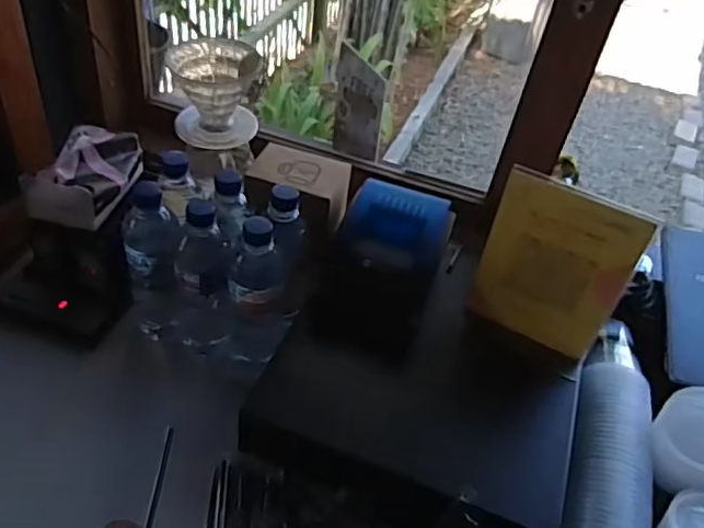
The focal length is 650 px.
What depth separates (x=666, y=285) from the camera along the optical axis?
0.924 m

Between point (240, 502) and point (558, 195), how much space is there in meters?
0.457

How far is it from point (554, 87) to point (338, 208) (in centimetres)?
30.7

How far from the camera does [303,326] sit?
30.28 inches

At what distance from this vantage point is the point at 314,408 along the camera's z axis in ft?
2.496

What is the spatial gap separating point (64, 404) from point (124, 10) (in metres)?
0.573

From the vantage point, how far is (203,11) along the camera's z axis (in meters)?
2.429

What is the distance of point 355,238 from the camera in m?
0.754

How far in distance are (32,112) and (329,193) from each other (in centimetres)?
42.6

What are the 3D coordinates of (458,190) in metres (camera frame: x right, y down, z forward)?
(0.160, -0.112, 0.987)

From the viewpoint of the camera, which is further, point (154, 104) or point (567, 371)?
point (154, 104)

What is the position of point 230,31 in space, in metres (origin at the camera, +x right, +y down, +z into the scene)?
(-0.505, -0.965, 2.653)

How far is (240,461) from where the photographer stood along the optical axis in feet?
2.310

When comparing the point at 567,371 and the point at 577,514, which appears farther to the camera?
the point at 567,371

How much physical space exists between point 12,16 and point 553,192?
0.668 m

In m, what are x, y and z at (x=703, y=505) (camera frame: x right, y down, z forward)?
(0.347, 0.239, 0.659)

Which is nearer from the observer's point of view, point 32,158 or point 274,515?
point 274,515

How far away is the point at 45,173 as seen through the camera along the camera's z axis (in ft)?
2.456

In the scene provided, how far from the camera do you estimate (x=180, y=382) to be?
0.807 m

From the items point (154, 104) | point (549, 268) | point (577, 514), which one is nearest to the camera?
point (577, 514)

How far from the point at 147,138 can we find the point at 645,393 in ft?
2.742

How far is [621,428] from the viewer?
0.721m

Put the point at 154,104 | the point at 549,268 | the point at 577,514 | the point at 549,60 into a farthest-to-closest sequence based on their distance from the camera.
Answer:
the point at 154,104 > the point at 549,60 > the point at 549,268 > the point at 577,514
